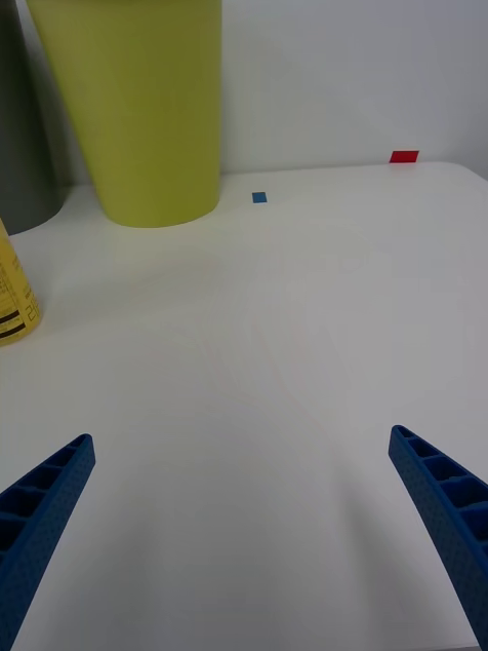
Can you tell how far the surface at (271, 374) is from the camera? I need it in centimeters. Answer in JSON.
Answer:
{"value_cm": 29.4}
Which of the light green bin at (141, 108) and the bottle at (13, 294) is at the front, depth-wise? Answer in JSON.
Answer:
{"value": "bottle"}
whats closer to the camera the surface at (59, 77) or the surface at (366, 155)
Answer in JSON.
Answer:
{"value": "surface at (59, 77)"}
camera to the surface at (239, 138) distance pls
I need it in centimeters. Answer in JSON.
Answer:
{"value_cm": 60.6}
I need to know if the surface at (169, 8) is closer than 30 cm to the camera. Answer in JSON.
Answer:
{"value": false}
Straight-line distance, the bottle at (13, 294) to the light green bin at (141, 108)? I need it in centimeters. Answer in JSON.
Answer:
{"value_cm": 22.8}
